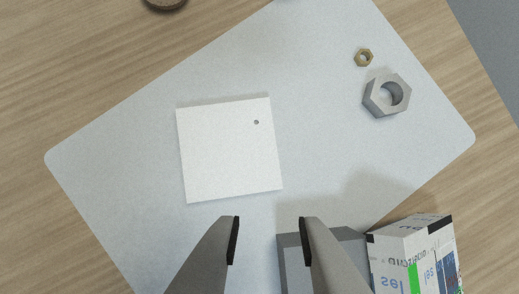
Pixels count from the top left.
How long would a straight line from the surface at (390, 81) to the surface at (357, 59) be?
About 40 mm

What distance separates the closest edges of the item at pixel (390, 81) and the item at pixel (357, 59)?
About 18 mm

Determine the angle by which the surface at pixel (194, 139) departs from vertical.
About 90 degrees

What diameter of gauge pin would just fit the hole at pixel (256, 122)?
About 5 mm

